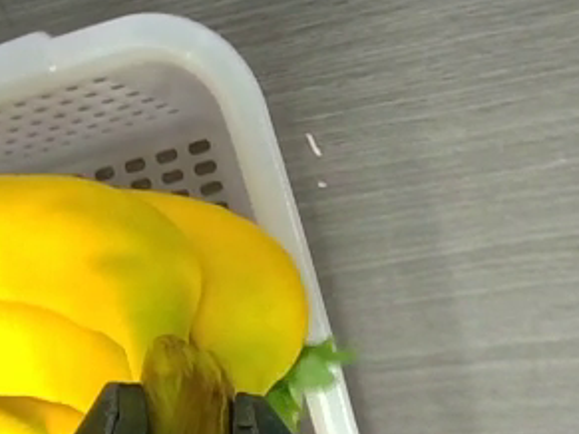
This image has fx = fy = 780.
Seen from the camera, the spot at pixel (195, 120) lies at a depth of 34 cm.
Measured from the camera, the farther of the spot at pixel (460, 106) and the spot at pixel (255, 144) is the spot at pixel (460, 106).
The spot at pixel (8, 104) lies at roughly 26 cm from the camera.
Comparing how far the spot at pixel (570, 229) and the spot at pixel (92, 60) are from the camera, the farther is the spot at pixel (570, 229).
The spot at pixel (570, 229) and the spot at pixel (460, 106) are 7 cm apart.
